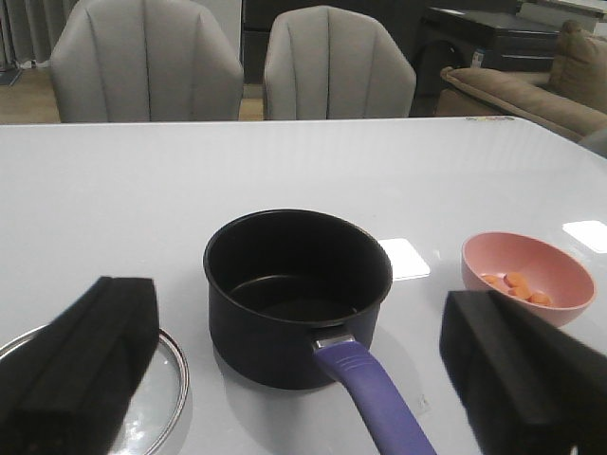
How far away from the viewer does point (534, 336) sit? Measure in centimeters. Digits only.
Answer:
8.5
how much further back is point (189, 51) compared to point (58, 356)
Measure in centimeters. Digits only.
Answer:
120.0
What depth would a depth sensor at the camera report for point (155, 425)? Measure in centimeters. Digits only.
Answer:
36.5
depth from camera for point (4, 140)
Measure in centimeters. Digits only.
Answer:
76.0
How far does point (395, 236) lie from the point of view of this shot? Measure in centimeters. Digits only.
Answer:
62.8
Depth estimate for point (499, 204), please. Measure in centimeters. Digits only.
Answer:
74.4
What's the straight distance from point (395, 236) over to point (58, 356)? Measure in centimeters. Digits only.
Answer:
57.3
